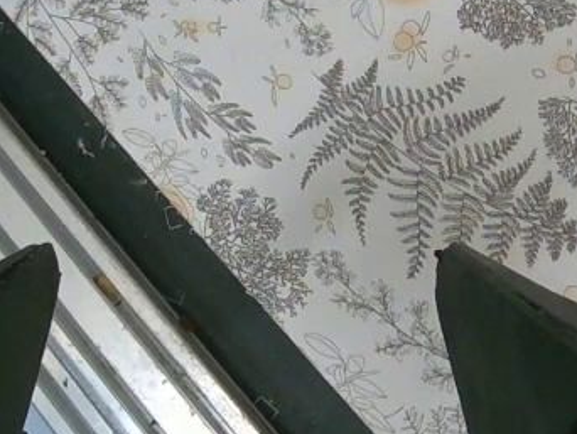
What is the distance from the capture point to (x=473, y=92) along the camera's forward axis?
1.117ft

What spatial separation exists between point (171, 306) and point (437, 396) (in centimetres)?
15.0

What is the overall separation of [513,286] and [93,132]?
1.043 feet

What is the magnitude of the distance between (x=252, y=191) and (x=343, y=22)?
4.06 inches

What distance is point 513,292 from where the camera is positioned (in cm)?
11.1

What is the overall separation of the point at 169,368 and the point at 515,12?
0.26m

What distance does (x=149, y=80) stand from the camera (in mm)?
367

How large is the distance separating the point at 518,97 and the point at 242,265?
0.17m

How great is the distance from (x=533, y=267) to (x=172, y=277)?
190 mm

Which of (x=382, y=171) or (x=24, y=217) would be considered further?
(x=24, y=217)

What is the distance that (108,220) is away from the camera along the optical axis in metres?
0.39

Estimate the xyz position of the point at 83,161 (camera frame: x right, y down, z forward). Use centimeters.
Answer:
(-12.3, -3.3, 38.9)

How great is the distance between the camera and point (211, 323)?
1.203ft

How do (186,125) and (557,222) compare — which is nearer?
(557,222)

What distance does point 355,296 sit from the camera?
34.3cm

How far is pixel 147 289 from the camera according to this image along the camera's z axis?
0.36 meters

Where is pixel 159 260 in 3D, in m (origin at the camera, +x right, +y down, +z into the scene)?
(-0.074, 0.025, 0.377)

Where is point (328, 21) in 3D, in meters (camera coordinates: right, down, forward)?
(0.021, -0.106, 0.354)

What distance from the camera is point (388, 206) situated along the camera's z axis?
343 millimetres

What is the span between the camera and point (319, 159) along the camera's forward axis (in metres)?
0.35
